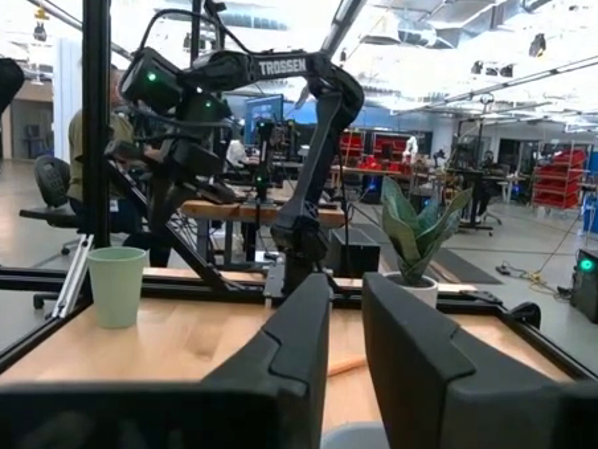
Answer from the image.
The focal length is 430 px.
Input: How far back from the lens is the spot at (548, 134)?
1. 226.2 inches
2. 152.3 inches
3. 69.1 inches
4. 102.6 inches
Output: 1. 226.2 inches
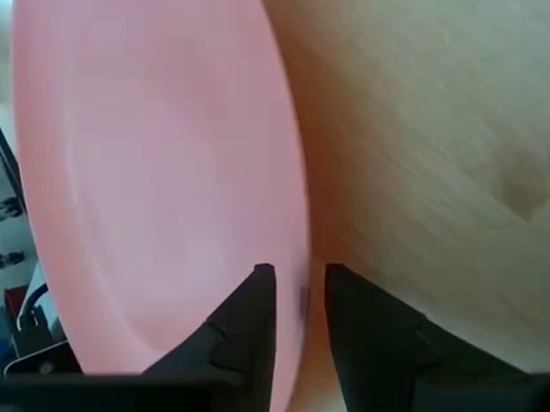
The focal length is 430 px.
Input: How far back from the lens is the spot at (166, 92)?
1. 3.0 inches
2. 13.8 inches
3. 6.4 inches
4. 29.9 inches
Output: 3. 6.4 inches
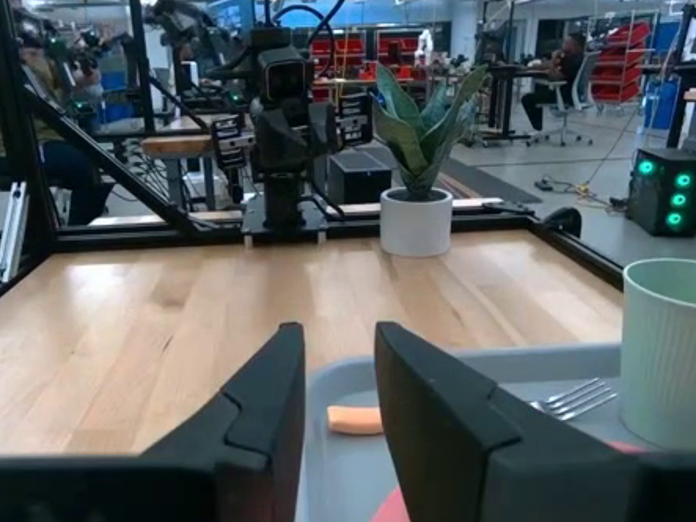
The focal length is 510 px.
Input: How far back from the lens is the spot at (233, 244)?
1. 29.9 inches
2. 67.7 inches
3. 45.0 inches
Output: 1. 29.9 inches
